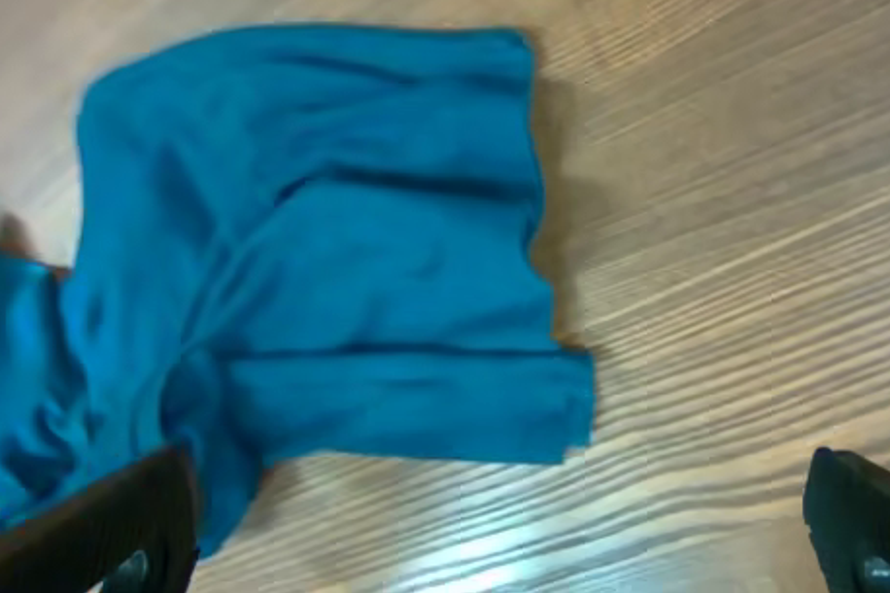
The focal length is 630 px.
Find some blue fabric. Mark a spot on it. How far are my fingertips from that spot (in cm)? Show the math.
Where the fingertips would meet: at (515, 477), depth ~ 9.5 cm
Blue fabric: at (300, 308), depth ~ 41.3 cm
Forward = object depth - fingertip depth = 41.3 - 9.5 = 31.8 cm
Right of the fingertips ~ -14.2 cm
Down from the fingertips ~ 0.6 cm
Straight-line distance = sqrt(forward**2 + right**2 + down**2) = sqrt(31.8**2 + (-14.2)**2 + 0.6**2) = 34.8 cm
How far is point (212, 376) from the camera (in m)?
0.419
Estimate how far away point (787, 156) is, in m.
0.335
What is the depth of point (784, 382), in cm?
35.1
